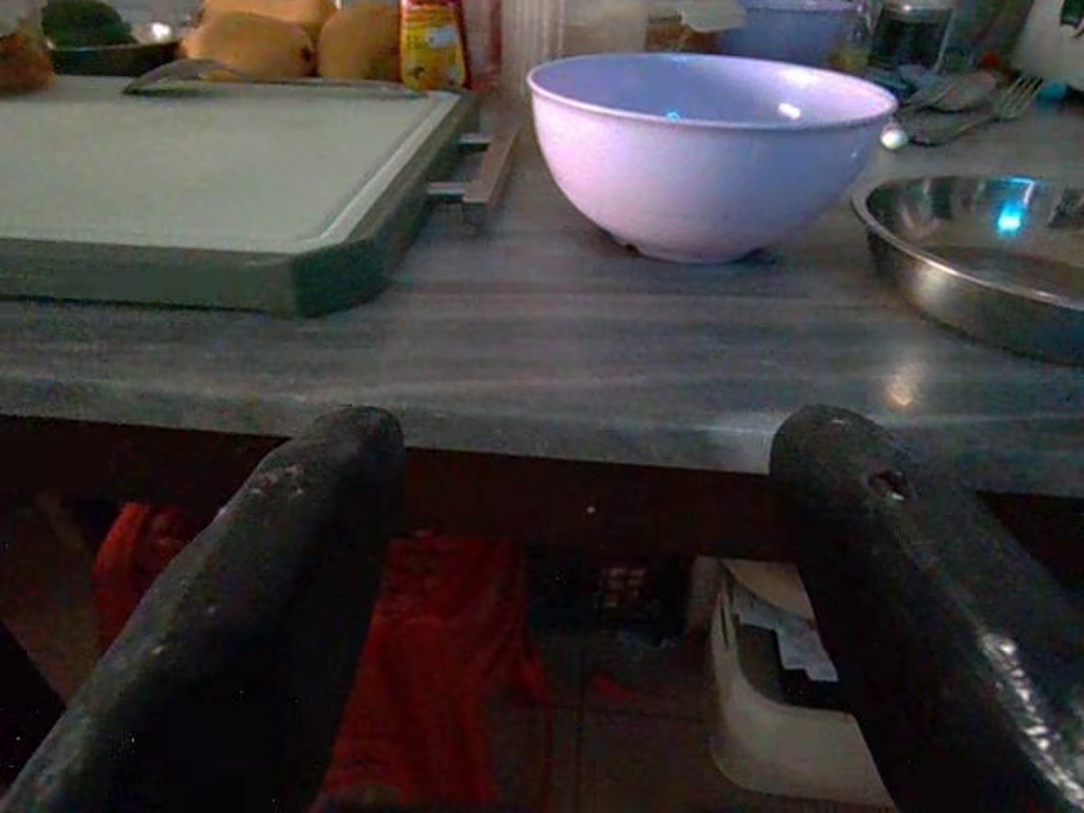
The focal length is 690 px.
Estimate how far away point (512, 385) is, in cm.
21.7
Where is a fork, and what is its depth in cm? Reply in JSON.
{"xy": [1013, 100], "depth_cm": 63.7}
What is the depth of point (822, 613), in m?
0.085
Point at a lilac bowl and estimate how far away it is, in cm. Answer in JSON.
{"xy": [698, 156], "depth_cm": 25.1}
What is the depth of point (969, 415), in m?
0.214
